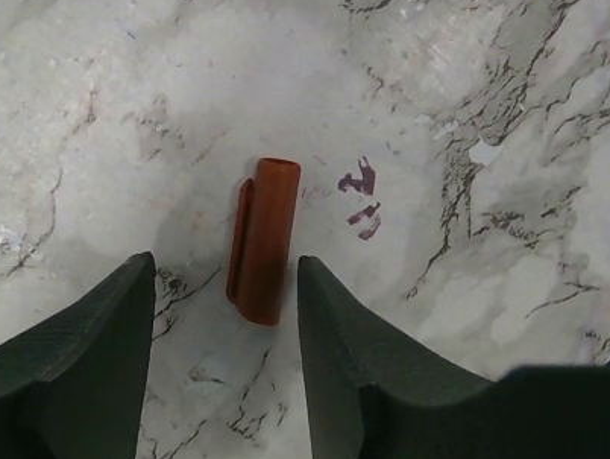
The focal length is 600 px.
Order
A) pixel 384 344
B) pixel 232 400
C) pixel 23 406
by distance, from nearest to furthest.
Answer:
1. pixel 23 406
2. pixel 384 344
3. pixel 232 400

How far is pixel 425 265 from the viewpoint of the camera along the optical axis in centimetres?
16.7

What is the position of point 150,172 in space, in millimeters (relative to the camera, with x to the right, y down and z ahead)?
(-40, -15, 149)

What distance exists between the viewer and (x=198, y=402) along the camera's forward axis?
0.169 m

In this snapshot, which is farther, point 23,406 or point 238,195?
point 238,195

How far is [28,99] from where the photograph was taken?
140 mm

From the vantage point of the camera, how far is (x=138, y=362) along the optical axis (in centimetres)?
12.5

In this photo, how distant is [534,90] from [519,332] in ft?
0.222

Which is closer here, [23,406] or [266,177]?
[23,406]

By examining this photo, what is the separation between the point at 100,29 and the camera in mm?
138

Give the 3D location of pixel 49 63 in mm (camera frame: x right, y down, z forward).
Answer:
(-63, -41, 138)

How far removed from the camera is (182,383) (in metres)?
0.167

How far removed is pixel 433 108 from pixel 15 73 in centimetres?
10.5

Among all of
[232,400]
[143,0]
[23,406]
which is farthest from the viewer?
[232,400]

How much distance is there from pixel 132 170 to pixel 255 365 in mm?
64

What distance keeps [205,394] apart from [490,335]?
0.082m

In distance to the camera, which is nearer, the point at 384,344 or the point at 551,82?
the point at 384,344

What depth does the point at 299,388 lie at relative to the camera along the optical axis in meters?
0.172

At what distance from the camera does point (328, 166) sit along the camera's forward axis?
6.11 inches

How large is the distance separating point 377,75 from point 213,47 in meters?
0.042

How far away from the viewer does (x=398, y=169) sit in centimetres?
15.8

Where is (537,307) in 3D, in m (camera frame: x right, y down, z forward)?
(0.065, 0.022, 0.175)

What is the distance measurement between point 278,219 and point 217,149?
2.4cm
